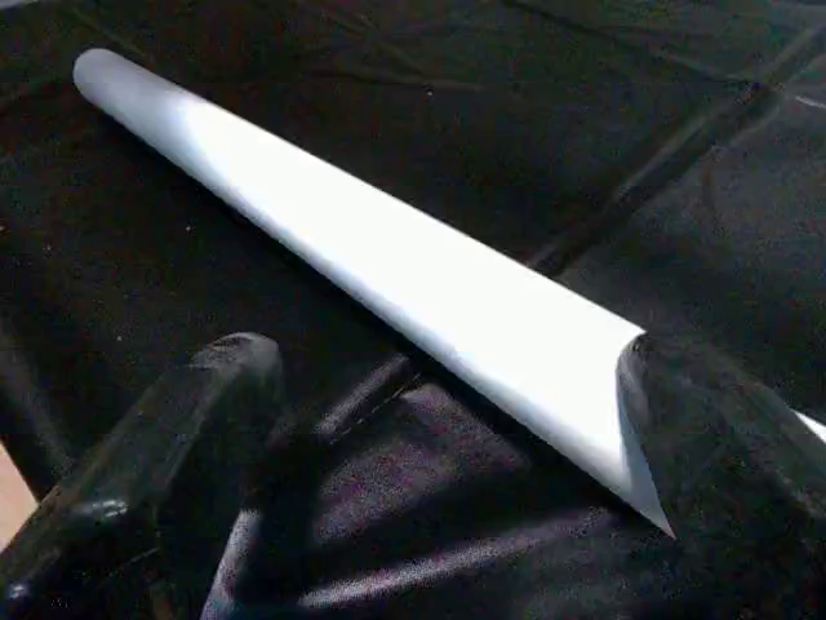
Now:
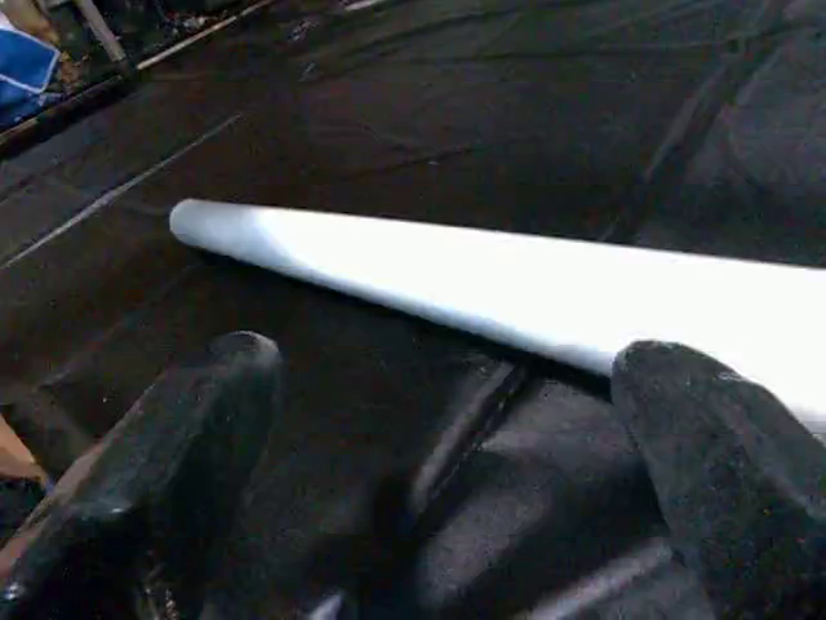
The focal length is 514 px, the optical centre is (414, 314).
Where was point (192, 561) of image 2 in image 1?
on the gripper
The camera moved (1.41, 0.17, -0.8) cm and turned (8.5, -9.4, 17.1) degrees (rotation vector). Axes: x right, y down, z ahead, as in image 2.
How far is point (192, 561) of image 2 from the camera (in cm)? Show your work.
Same point in image 1: it moves with the camera, so can't triangulate
Estimated depth ~ 6.7 cm
